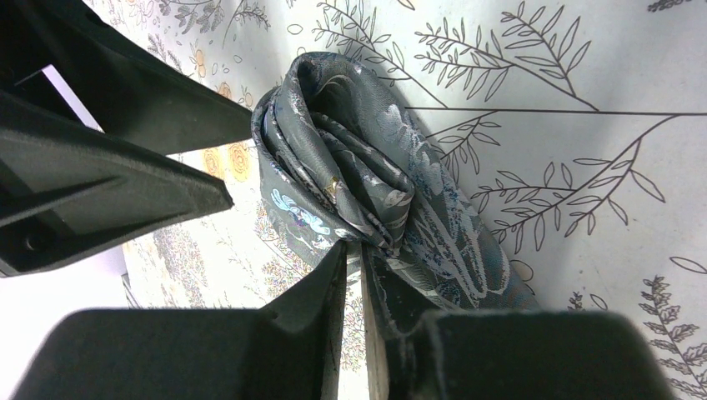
* **Distance (the surface at 322,173, the surface at 34,141):** 3 inches
* **the surface at 200,247/the surface at 231,91 farther from lens:** The surface at 200,247
* **3D distance between the surface at 200,247 and the surface at 57,223:** 7 inches
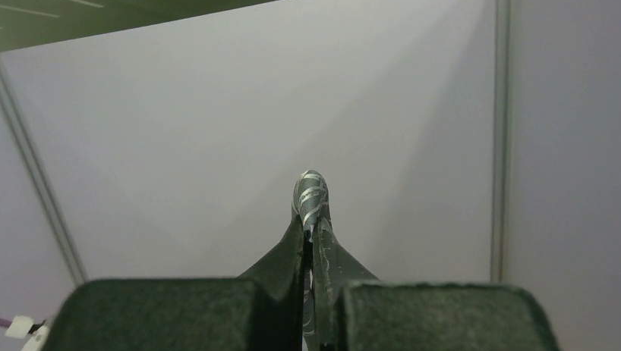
* **Distance (the surface at 106,102, the surface at 65,283):** 23 inches
* **the surface at 162,247/the surface at 356,148 farther from lens:** The surface at 162,247
* **3D distance between the surface at 356,148 and the surface at 162,247:** 24 inches
